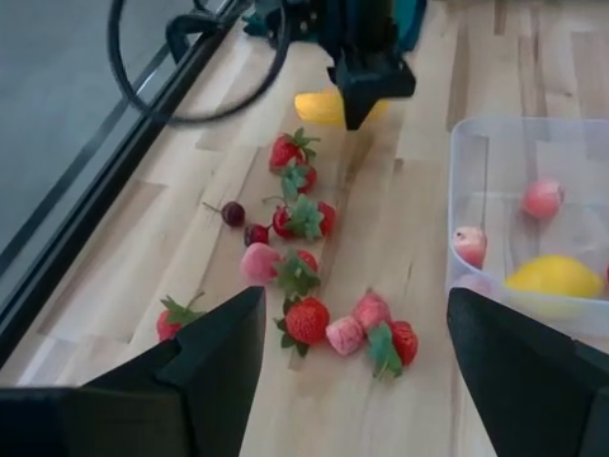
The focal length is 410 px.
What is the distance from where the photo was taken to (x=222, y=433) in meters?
0.07

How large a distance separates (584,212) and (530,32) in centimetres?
28.1

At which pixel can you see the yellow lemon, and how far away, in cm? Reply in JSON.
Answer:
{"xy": [558, 274], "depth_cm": 27.0}

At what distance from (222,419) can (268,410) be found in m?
0.23

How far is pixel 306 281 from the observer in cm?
32.0

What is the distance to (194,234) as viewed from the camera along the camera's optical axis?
38.6 centimetres

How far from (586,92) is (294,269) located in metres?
0.37

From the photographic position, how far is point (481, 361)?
8.6 centimetres

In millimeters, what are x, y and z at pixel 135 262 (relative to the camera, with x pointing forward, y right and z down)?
(378, -153, 31)

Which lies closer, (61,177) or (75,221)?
(75,221)

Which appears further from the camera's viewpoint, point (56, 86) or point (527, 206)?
point (56, 86)

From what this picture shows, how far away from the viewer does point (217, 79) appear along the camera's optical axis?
0.53 m

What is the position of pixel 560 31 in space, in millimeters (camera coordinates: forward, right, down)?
(487, 313, -241)

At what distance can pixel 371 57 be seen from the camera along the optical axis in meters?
0.30

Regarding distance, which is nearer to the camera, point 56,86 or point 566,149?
point 566,149

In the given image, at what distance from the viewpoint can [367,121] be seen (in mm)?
442

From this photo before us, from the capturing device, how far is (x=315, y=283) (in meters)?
0.33

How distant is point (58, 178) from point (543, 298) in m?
2.00
